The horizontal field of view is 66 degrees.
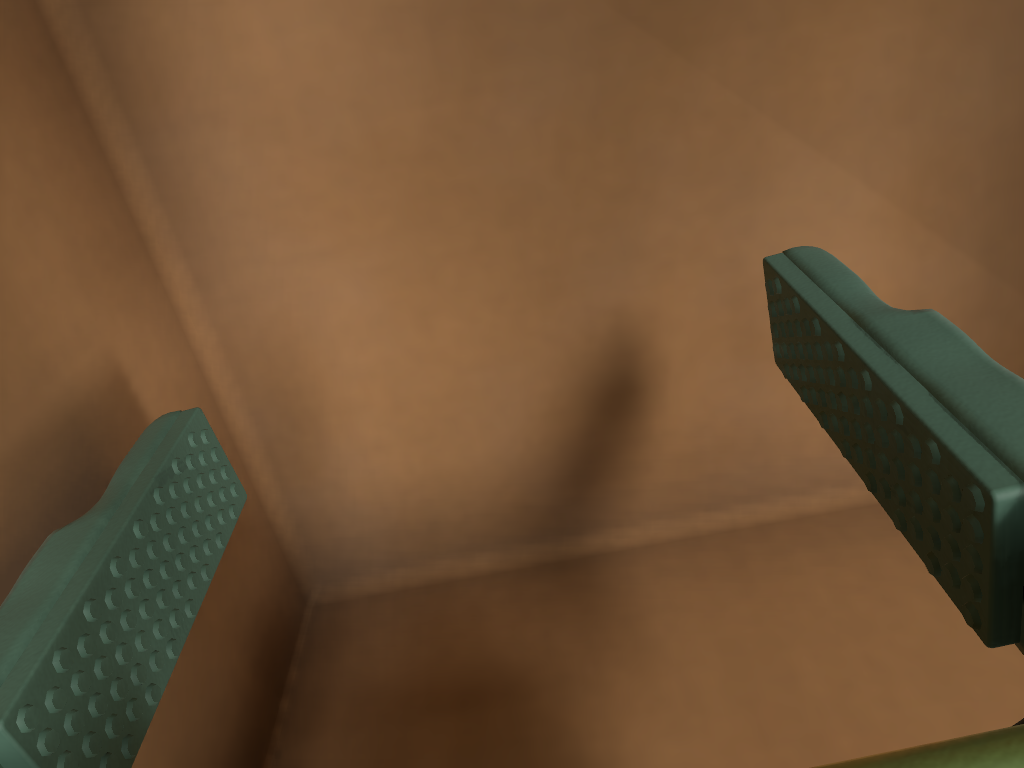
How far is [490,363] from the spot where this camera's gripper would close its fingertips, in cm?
5.6

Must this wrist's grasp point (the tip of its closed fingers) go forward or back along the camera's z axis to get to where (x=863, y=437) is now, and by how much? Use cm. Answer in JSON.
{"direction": "back", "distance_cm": 4.0}

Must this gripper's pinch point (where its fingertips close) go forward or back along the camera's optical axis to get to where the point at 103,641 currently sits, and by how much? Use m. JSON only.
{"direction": "back", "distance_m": 0.042}

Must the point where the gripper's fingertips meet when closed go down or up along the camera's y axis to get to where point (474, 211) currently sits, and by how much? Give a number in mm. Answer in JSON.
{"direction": "up", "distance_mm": 41}

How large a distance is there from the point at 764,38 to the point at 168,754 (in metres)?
0.189

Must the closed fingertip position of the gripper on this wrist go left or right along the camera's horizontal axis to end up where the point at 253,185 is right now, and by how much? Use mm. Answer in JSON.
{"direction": "left", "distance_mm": 54}

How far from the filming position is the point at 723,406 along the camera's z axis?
0.211 metres

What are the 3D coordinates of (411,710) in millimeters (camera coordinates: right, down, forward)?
(-25, 81, 193)

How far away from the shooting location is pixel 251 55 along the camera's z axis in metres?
0.165

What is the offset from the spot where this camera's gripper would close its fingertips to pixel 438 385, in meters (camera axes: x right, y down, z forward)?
(-0.015, 0.000, 0.059)

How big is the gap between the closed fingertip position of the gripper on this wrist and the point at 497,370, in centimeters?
5.7

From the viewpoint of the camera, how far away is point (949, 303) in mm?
199

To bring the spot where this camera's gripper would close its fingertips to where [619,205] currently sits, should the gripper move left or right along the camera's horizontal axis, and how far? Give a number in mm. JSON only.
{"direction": "right", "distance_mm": 30}

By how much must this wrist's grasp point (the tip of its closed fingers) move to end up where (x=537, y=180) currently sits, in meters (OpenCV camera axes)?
(0.010, -0.047, 0.034)

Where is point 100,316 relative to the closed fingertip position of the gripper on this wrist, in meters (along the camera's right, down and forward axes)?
(-0.077, -0.014, 0.010)

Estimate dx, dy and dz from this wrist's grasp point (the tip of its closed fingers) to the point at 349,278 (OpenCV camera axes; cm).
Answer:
(-3.5, -2.6, 4.4)

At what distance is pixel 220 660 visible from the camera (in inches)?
6.94

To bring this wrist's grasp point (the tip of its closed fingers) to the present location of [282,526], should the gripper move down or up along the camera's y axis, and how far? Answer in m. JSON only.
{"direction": "down", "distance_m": 0.040}

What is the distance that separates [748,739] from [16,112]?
191 millimetres
